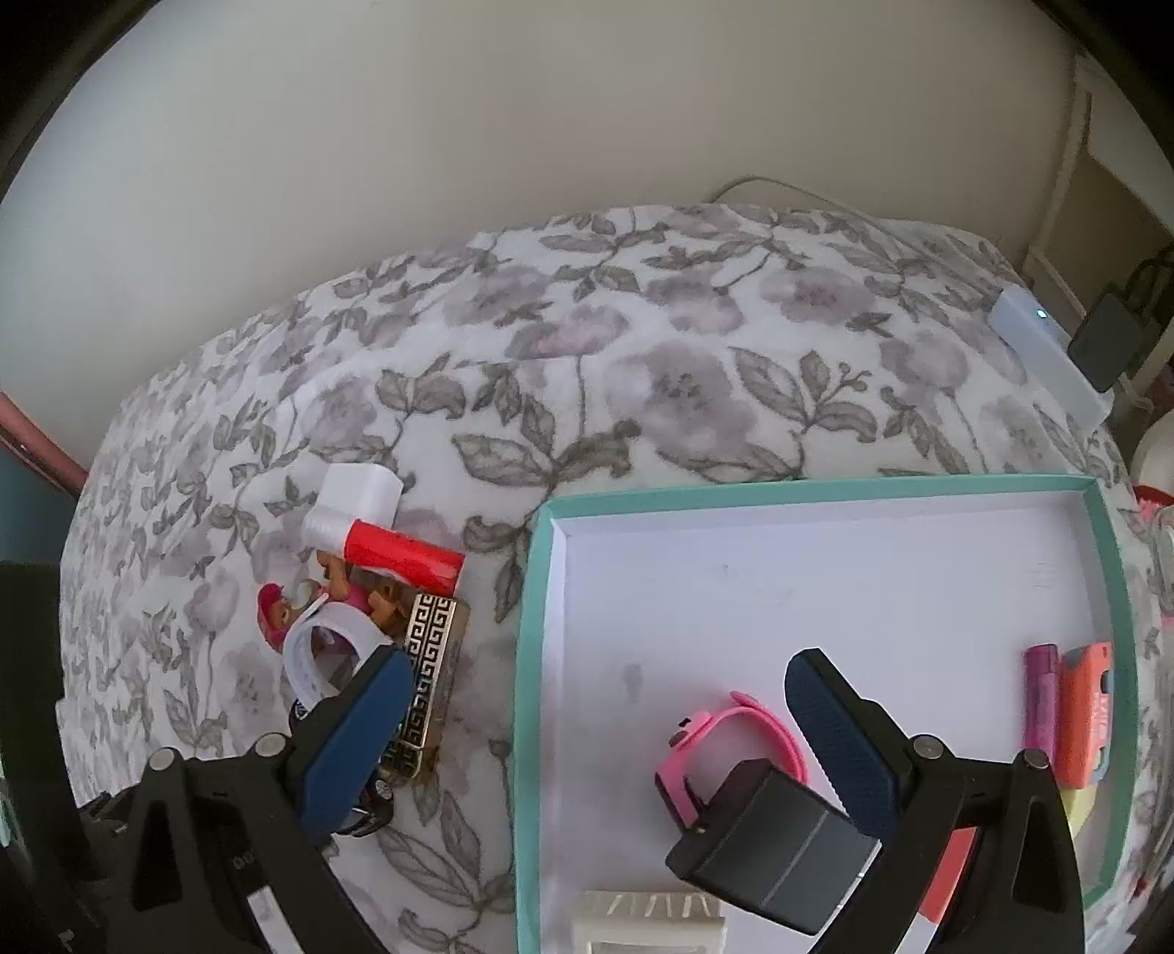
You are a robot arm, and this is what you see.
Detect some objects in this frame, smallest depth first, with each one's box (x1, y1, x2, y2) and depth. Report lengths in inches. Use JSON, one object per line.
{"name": "black box", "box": [666, 759, 876, 935], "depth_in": 3.6}
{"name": "pink wristwatch", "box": [655, 691, 808, 829], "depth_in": 5.1}
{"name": "white plastic ring", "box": [282, 594, 391, 712], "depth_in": 6.2}
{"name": "small doll", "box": [258, 551, 407, 652], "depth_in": 6.8}
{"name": "white teal-rimmed tray", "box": [514, 475, 1137, 954], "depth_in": 6.9}
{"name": "red and white tube", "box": [302, 503, 464, 597], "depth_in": 7.0}
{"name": "white plastic device", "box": [302, 463, 404, 556], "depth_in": 7.7}

